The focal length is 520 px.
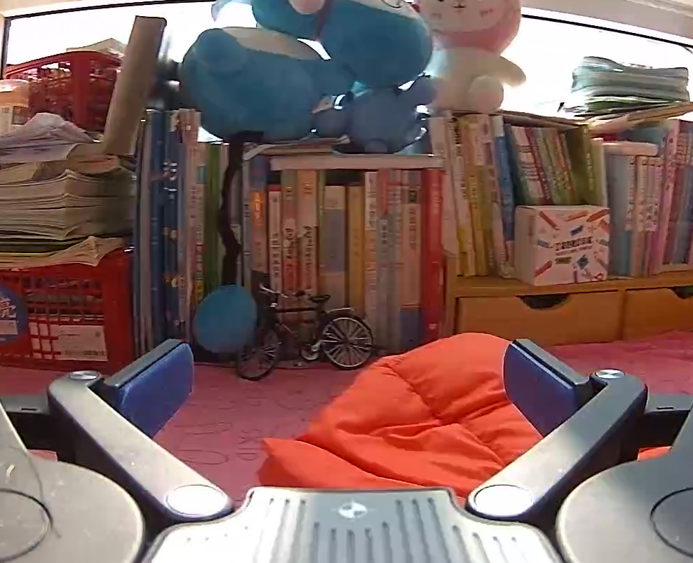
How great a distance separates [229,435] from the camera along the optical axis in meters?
0.434

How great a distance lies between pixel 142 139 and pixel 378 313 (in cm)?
33.7

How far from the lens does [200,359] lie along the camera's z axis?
56.8 centimetres

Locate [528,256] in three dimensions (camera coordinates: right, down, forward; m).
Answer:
(0.221, -0.027, 0.611)

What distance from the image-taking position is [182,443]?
1.352ft

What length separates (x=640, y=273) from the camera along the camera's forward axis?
2.104 feet

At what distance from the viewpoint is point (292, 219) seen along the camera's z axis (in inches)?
23.32

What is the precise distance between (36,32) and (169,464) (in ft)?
2.912

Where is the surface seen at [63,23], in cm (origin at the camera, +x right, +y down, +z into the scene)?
(-46.2, -40.2, 68.1)

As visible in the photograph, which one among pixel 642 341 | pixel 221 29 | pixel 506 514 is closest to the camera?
pixel 506 514

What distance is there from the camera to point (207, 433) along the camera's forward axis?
17.07 inches

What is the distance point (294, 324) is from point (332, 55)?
0.318 meters

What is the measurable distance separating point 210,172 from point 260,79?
0.116 metres

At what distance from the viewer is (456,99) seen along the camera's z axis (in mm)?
622

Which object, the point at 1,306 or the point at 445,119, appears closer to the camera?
the point at 1,306

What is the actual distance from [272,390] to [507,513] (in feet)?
1.606

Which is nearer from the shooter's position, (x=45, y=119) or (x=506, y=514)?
(x=506, y=514)

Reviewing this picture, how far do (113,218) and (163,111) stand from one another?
132 mm

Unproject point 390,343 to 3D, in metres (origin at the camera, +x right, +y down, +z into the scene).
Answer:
(0.053, 0.076, 0.636)

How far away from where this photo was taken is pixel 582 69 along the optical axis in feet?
2.236

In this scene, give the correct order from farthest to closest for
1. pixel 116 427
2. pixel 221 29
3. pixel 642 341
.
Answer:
1. pixel 642 341
2. pixel 221 29
3. pixel 116 427

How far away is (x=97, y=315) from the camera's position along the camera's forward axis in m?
0.529

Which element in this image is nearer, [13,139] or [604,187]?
[13,139]
